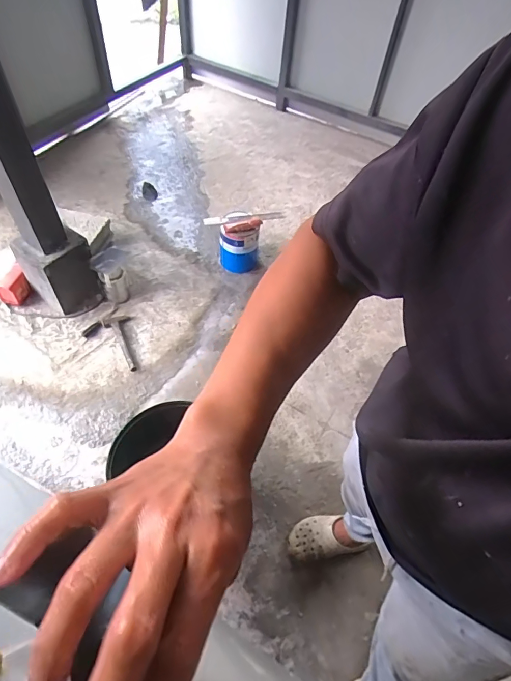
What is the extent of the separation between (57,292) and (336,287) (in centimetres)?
133.2

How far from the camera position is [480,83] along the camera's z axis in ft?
0.73

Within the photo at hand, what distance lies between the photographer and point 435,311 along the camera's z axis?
270mm

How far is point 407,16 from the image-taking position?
1849mm

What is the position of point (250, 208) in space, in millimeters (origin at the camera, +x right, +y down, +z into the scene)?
(-25, -626, 1925)

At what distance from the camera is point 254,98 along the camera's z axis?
2566 millimetres

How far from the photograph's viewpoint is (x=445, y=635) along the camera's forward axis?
0.49 m

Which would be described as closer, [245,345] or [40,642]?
[40,642]

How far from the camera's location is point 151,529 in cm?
19.2

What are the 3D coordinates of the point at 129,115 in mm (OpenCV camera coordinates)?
(-705, -1260, 2273)

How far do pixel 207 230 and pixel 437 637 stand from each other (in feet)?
5.30

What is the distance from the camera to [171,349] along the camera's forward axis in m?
1.46

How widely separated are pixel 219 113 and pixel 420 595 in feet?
8.46

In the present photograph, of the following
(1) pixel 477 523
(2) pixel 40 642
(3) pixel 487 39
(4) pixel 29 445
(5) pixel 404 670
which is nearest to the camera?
(2) pixel 40 642

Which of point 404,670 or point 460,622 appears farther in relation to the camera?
point 404,670

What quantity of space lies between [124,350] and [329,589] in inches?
38.56

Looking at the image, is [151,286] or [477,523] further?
[151,286]

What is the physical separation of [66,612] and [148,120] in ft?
8.51

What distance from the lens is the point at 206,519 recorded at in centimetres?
20.1

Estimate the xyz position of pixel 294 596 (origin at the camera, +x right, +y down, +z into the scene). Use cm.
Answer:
(10.3, 66.7, 105.8)

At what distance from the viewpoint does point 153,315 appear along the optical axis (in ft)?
5.03

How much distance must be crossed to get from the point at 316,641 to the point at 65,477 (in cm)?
79.3

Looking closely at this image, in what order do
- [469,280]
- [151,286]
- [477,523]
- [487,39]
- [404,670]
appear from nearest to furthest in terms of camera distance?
[469,280] < [477,523] < [404,670] < [151,286] < [487,39]
